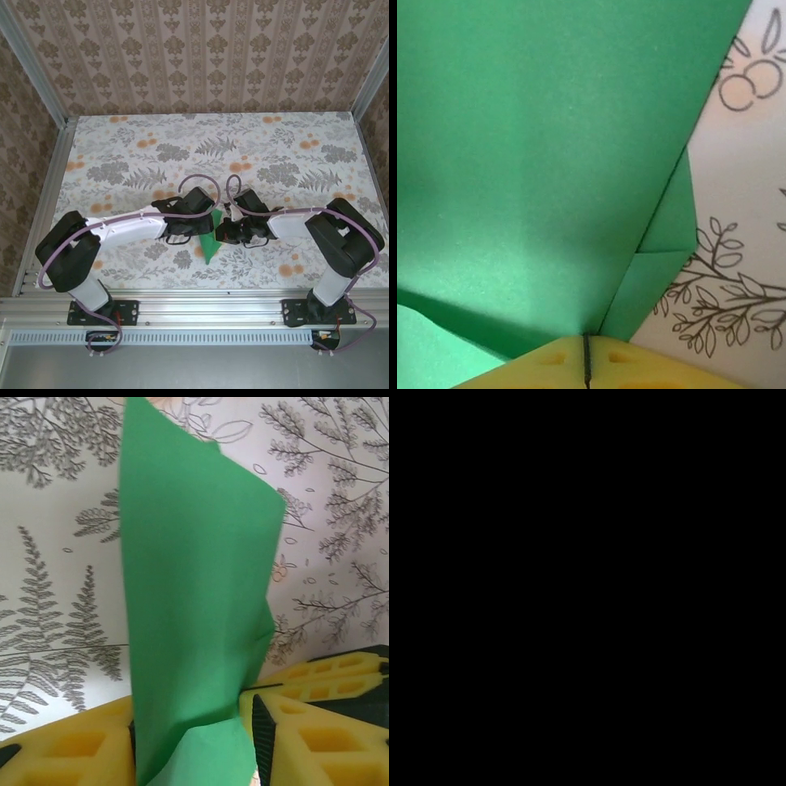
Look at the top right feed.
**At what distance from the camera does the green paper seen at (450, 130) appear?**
8.5 cm.

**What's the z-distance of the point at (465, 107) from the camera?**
8.2 cm.

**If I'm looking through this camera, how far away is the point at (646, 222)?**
7.5 cm.

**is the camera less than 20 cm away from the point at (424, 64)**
Yes.

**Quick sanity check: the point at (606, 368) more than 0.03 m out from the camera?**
Yes.

